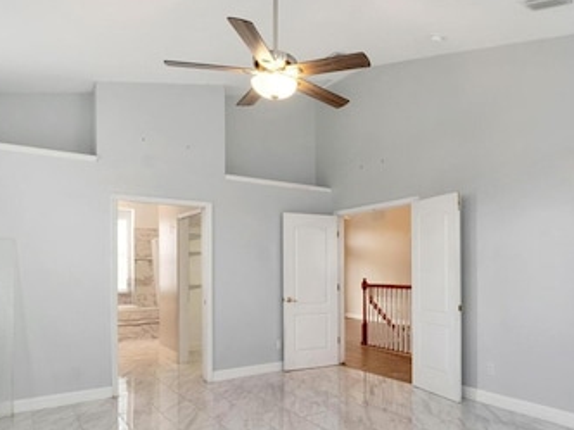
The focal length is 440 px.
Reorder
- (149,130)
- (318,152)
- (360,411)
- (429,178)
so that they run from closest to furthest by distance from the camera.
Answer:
(360,411) → (429,178) → (149,130) → (318,152)

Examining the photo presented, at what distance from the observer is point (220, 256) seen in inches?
230

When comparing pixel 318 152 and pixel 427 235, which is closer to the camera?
pixel 427 235

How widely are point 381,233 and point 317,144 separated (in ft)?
12.7

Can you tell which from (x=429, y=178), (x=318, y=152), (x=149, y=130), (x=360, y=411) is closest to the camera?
(x=360, y=411)

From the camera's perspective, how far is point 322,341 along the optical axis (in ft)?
19.9

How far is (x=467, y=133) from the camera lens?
4.45m

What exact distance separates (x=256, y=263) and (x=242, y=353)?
1.17 meters

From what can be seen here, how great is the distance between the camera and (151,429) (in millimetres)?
3995

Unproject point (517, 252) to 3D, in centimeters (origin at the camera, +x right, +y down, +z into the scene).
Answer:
(216, 34, 378)

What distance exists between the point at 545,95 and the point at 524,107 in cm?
21

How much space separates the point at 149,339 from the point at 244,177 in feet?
16.1

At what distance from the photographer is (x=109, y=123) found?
220 inches

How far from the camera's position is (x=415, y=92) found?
17.0 ft

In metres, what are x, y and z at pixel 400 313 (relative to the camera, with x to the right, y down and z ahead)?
(1.99, 1.72, 7.36)

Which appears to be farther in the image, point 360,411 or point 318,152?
point 318,152

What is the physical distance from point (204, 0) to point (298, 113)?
11.7ft

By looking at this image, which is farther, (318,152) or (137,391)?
(318,152)

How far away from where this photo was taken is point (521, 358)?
3.62 m

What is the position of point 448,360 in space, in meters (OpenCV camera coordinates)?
(1.68, 1.51, 4.21)

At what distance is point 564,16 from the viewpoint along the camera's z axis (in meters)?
3.21

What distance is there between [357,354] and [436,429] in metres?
3.40

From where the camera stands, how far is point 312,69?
3.06 metres
